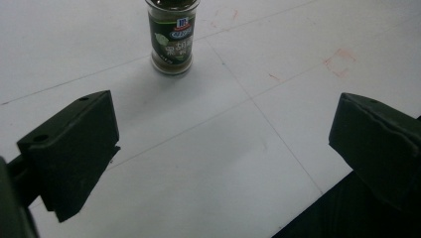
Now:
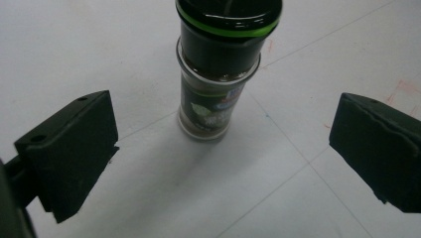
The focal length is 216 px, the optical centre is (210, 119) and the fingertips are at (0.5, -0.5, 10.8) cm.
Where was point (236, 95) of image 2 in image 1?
[186, 27]
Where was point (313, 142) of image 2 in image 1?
[257, 84]
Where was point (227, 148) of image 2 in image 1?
[188, 82]
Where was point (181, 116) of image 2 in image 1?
[152, 55]
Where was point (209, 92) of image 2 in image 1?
[164, 20]
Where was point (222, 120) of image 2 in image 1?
[180, 52]
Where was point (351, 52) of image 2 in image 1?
[303, 24]
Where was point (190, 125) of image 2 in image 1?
[157, 59]
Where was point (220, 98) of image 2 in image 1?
[173, 26]
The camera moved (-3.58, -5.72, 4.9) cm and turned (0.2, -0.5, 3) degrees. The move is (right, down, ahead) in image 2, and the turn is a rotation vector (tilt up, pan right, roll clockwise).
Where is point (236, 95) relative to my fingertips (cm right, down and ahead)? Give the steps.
Match in image 1: (186, 27)
Lens distortion: small
With the camera's turn undone = (186, 27) rotated by (-0.2, 0.5, -3) degrees = (183, 29)
Shift in y = 29 - 95 = -66 px
Pixels from centre = 29 - 119 = -90 px
Depth = (focal length * move down - pixels from centre * move ahead) / shift = (216 * (-5.72) - (-90) * 4.9) / (-66) = (-1235.52 - (-441)) / (-66) = -794.52 / (-66) = 12.0 cm
Right of the camera = (x - centre x) * depth / focal length = (236 - 210) * 12.0 / 216 = 1.4 cm
Down from the camera = (y - centre y) * depth / focal length = (95 - 119) * 12.0 / 216 = -1.3 cm
Offset = (right, down, depth) - fingertips = (1.4, -1.3, 12.0) - (0.5, -0.5, 10.8) = (0.9, -0.8, 1.2) cm
Would closing now pinch that exact spot? no
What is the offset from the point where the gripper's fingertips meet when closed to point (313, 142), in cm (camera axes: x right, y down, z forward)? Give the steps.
Match in image 1: (257, 84)
Lens distortion: small
With the camera's turn undone = (257, 84) rotated by (-0.2, 0.5, -3) degrees = (257, 82)
Shift in y = 82 - 142 = -60 px
Pixels from centre = 82 - 119 = -37 px
Depth = (focal length * move down - pixels from centre * move ahead) / shift = (216 * (-5.72) - (-37) * 4.9) / (-60) = (-1235.52 - (-181.3)) / (-60) = -1054.22 / (-60) = 17.6 cm
Right of the camera = (x - centre x) * depth / focal length = (313 - 210) * 17.6 / 216 = 8.4 cm
Down from the camera = (y - centre y) * depth / focal length = (142 - 119) * 17.6 / 216 = 1.9 cm
Offset = (right, down, depth) - fingertips = (8.4, 1.9, 17.6) - (0.5, -0.5, 10.8) = (7.9, 2.4, 6.8) cm
Would closing now pinch that exact spot? no
